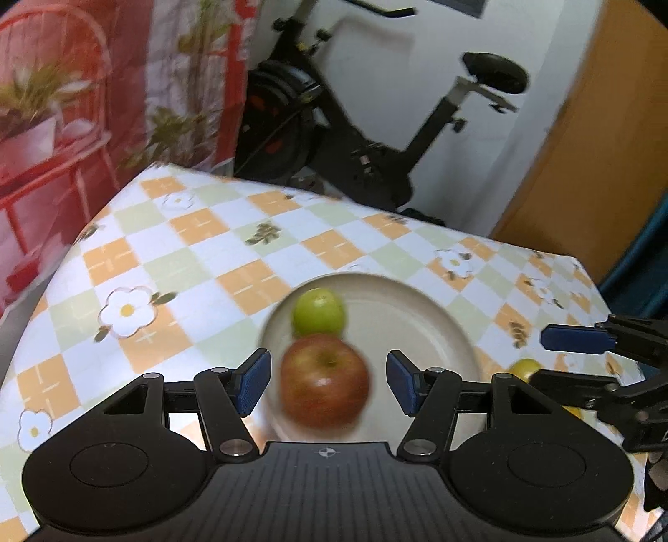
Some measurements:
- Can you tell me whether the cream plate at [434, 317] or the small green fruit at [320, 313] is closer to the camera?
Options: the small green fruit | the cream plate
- the small green fruit
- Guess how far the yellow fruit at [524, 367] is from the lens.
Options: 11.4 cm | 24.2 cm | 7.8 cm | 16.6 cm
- 24.2 cm
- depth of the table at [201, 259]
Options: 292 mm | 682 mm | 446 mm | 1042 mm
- 292 mm
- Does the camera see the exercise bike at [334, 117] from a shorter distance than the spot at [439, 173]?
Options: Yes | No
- Yes
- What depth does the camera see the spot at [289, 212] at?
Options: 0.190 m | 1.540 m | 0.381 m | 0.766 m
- 0.381 m
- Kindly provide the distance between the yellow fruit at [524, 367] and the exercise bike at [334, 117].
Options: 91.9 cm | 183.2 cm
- 91.9 cm
